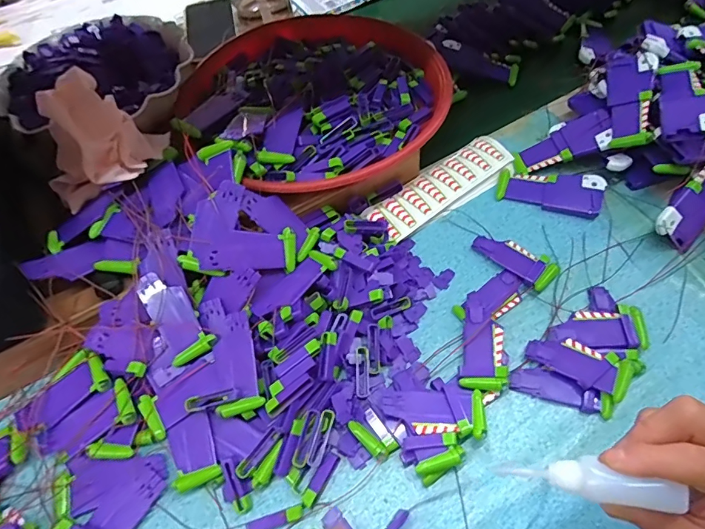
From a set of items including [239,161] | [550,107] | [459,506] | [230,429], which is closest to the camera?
[459,506]

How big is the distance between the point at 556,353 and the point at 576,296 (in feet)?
0.262

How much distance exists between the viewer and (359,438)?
40.0cm

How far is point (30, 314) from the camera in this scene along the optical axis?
0.422 metres

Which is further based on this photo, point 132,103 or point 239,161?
point 132,103

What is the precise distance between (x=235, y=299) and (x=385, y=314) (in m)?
0.145

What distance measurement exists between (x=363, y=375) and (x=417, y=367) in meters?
0.052

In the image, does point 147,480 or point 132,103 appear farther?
point 132,103

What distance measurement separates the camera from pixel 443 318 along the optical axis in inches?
18.21

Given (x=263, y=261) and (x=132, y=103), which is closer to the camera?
(x=263, y=261)

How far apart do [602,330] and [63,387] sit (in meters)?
0.512

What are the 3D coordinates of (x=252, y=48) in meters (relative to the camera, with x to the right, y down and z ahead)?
(-0.131, -0.286, 0.614)

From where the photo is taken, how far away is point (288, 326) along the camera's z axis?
0.432 meters

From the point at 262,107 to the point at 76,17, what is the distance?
0.623 metres

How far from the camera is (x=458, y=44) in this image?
67.2 cm

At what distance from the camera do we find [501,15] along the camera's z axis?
0.702 metres

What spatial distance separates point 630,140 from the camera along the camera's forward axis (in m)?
0.478

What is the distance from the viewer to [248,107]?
53.8cm

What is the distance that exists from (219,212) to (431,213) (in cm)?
23.0

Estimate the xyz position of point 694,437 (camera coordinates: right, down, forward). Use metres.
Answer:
(0.174, 0.088, 0.219)

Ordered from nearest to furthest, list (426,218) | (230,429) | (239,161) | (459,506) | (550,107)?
(459,506), (230,429), (239,161), (426,218), (550,107)

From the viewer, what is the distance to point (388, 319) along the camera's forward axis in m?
0.449

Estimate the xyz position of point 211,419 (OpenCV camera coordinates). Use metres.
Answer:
(-0.124, 0.137, 0.415)
